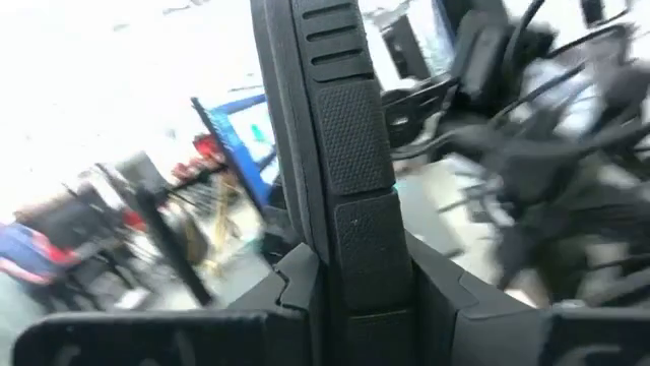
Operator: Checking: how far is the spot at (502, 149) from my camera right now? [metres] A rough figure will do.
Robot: It's 0.28 m away.
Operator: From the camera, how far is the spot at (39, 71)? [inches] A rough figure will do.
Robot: I'd say 124 in.
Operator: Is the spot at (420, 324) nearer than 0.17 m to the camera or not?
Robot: Yes.
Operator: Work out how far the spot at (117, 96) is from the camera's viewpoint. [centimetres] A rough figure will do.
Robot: About 356 cm from the camera.
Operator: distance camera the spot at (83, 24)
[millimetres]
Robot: I'd estimate 3194 mm.
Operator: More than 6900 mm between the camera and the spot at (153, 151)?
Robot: No.
